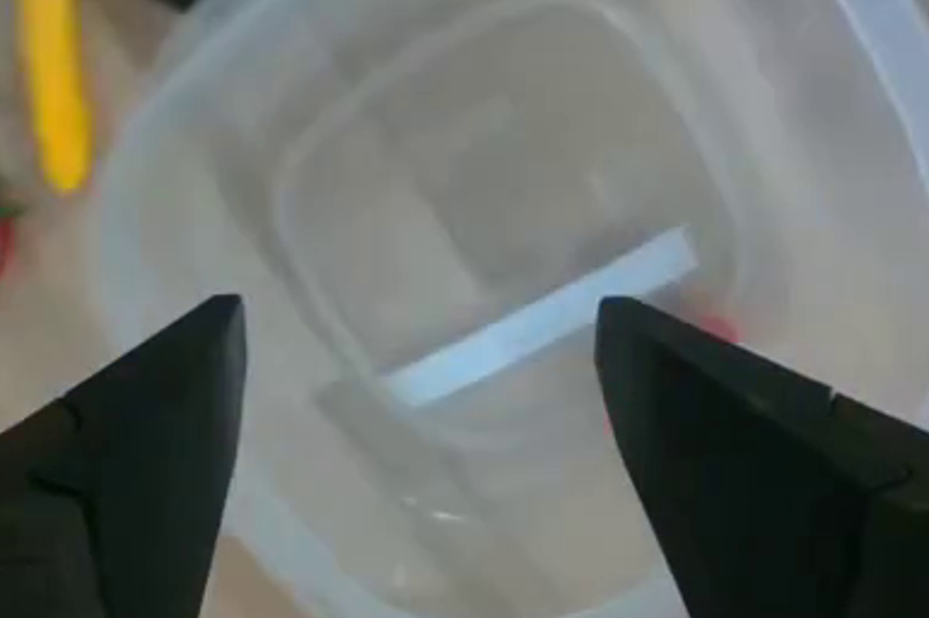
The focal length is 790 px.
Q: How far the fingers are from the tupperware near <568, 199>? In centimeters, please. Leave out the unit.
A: 10.7
